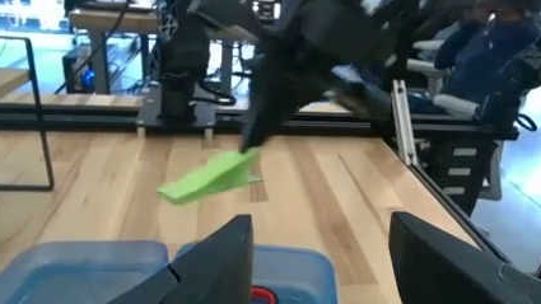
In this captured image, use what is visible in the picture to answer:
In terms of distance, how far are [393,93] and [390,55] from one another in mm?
432

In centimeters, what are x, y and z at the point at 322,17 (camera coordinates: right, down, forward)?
(3.6, -9.2, 28.2)

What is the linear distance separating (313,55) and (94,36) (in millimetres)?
1793

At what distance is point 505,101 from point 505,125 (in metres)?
0.050

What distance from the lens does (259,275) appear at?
0.382 meters

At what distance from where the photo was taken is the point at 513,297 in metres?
0.061

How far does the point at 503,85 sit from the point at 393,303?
57.4 centimetres

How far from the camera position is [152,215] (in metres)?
0.471

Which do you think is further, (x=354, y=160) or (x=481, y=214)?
(x=481, y=214)

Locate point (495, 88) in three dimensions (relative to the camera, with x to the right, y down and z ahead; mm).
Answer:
(434, -122, 779)

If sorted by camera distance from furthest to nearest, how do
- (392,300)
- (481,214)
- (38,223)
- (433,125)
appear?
(481,214)
(433,125)
(38,223)
(392,300)

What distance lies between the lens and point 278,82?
0.320 m

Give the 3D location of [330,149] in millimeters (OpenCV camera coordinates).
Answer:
(100, -4, 683)

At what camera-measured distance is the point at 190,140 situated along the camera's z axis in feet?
2.190

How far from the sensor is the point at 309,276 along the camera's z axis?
0.385 metres

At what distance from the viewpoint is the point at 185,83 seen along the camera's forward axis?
0.664 metres

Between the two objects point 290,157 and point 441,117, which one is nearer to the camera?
point 290,157

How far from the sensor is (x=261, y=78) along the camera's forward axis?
1.050 feet

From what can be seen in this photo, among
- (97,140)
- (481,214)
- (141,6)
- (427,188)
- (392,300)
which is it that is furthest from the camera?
(481,214)

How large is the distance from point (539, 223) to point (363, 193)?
2095mm

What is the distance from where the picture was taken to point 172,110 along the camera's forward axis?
67.9 centimetres

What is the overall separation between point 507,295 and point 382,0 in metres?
0.282
